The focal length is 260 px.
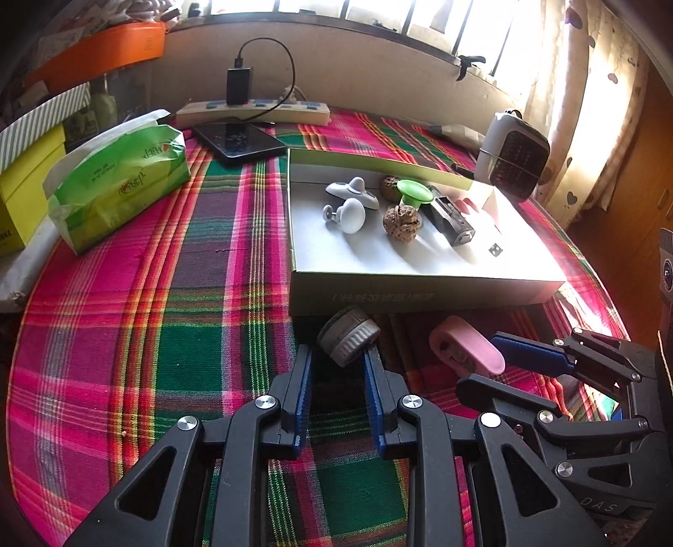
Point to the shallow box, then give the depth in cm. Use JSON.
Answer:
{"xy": [420, 290], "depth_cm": 13.7}

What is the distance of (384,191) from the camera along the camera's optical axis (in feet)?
0.73

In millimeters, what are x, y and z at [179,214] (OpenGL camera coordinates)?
(-127, 58, -177)

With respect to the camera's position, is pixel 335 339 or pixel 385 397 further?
pixel 335 339

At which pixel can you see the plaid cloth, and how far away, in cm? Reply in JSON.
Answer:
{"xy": [168, 336], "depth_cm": 11.8}

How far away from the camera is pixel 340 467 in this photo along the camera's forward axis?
0.10m

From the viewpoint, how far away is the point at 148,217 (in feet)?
0.55

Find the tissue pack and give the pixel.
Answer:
(117,185)

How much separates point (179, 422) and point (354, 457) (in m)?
0.08

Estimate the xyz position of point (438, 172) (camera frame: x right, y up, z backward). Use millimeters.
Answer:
(106, 118, -236)

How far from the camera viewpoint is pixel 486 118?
20.32 inches

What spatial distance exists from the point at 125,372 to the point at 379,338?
145mm

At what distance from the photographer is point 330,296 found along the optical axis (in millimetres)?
128

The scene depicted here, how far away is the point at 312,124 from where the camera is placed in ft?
1.17

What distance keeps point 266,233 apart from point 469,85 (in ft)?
2.18

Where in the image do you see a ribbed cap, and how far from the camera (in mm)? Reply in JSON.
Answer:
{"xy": [348, 334], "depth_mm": 116}

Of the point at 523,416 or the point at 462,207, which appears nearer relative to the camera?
the point at 523,416

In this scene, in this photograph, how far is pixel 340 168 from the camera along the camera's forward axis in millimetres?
222

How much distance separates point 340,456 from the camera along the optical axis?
0.10 metres

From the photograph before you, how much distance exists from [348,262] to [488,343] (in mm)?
104

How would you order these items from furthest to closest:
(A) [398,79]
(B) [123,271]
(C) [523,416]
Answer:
(A) [398,79]
(B) [123,271]
(C) [523,416]
